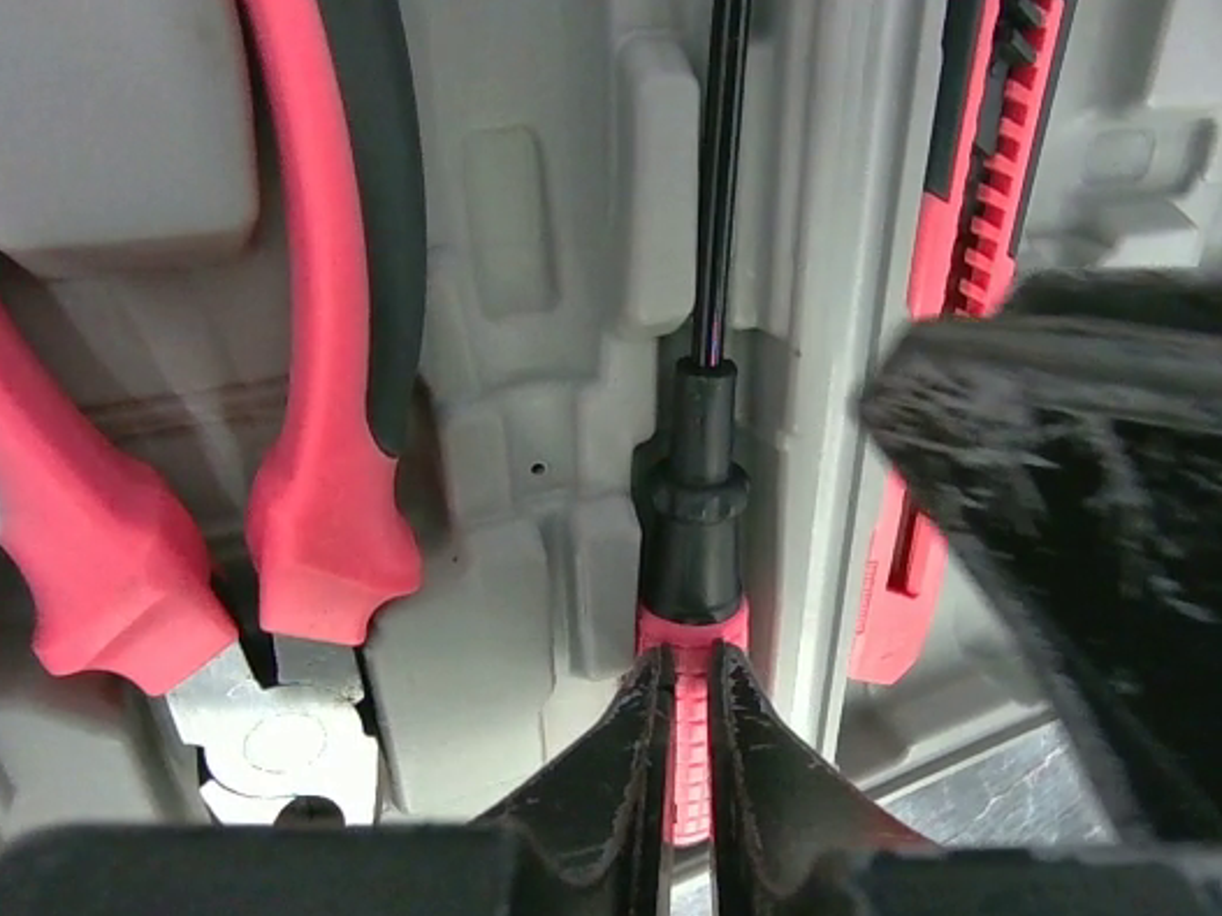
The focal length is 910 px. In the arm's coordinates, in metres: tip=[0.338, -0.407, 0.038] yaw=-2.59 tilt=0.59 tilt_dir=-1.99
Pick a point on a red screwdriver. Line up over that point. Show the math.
Red screwdriver: at (694, 485)
Going straight down, the gripper lands at: (668, 642)
Error right in the image ≈ 0.004 m
Error up in the image ≈ 0.031 m
Image right, in the arm's axes = (cos(yaw), sin(yaw)) = (cos(-2.59), sin(-2.59)) = (-0.852, -0.524)
Image up, in the arm's axes = (-sin(yaw), cos(yaw)) = (0.524, -0.852)
Move = error right · image right + error up · image up = 0.004 · (-0.852, -0.524) + 0.031 · (0.524, -0.852) = (0.013, -0.029) m
Goal = tip + move = (0.338, -0.407) + (0.013, -0.029) = (0.351, -0.436) m
Distance to move = √(0.013² + (-0.029)²) = 0.032 m
Lined up already (within 0.02 m)? 0.032 ≥ 0.02, so no
